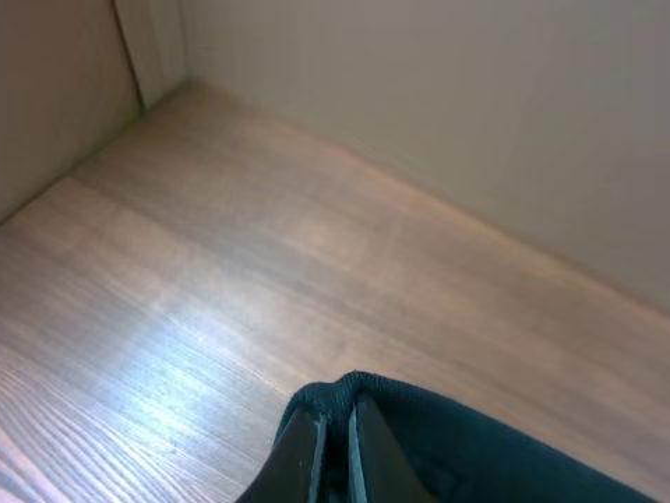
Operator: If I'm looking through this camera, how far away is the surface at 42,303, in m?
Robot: About 0.547 m
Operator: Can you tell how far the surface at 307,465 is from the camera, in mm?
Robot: About 64 mm
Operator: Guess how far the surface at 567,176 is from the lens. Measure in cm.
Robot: About 55.0 cm
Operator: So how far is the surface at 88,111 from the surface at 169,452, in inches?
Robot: About 18.7 in
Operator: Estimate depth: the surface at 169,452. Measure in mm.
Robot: About 475 mm
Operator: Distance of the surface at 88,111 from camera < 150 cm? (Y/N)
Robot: Y
